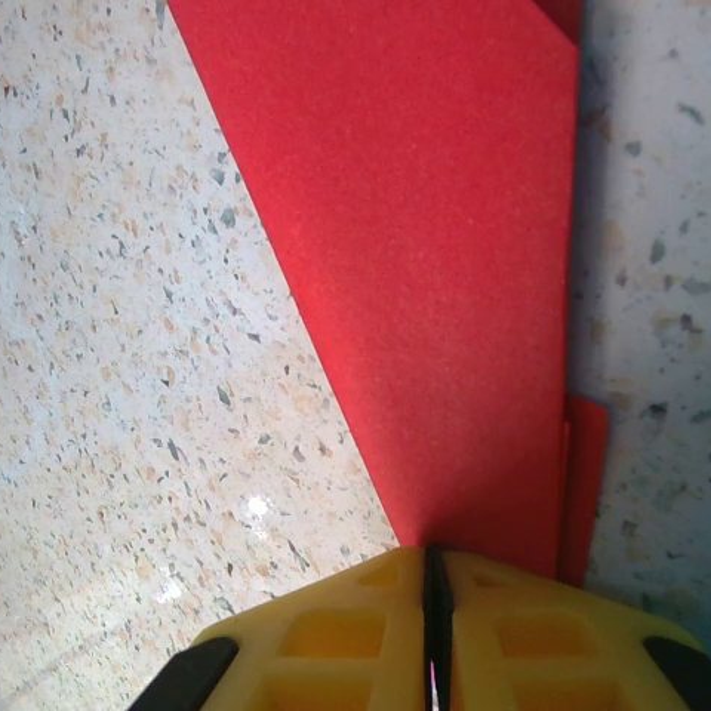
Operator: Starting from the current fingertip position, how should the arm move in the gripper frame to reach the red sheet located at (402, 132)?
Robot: Estimate: 0.2 inches to the left, 2.6 inches up and 0.5 inches forward.
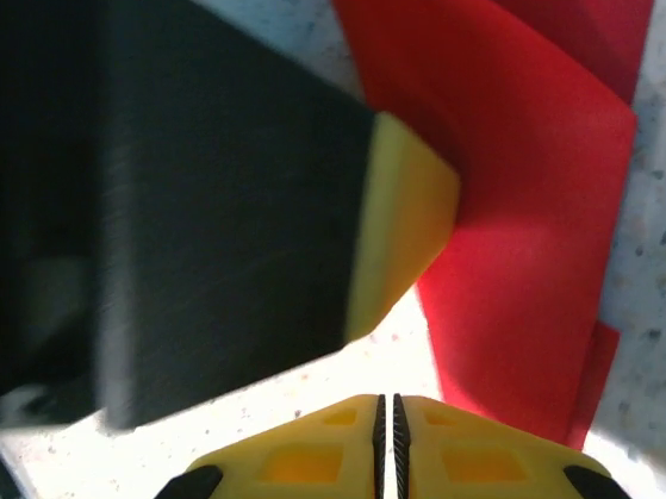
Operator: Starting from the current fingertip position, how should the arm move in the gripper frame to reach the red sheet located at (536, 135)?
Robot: Estimate: 1.1 inches to the right, 2.0 inches up and 0.8 inches forward.
